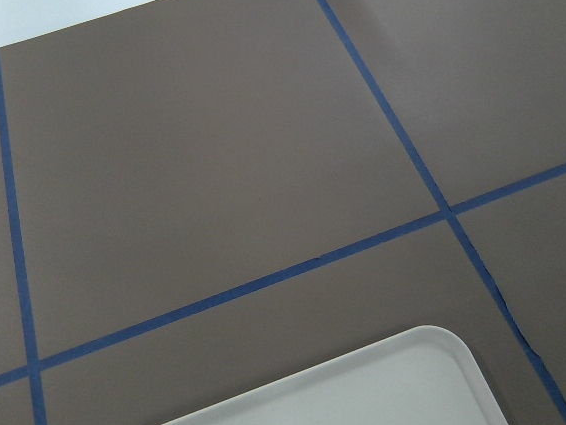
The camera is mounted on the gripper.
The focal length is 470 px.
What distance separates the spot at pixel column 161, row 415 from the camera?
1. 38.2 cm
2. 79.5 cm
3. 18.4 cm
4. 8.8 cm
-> 1
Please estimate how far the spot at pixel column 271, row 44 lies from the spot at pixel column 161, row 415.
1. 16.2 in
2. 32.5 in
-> 1
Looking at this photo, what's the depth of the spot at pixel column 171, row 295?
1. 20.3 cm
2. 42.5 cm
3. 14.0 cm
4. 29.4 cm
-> 2
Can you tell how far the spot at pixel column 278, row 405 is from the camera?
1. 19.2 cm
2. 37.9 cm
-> 2
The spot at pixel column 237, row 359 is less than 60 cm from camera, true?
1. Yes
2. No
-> 1
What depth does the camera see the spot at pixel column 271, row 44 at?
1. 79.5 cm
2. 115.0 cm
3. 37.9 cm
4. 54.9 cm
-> 4
